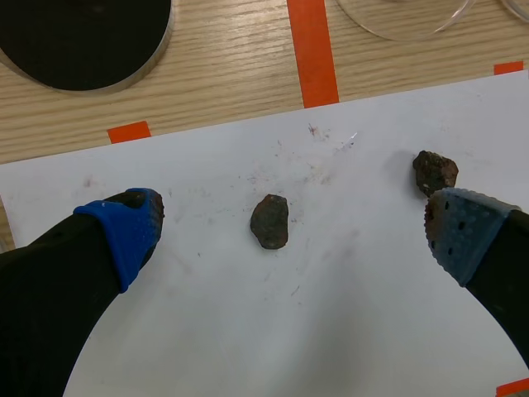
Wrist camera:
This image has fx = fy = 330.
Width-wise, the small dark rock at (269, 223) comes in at 1.9 centimetres.
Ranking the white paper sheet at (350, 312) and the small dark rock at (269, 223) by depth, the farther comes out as the white paper sheet.
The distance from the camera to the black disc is 15.5 centimetres.
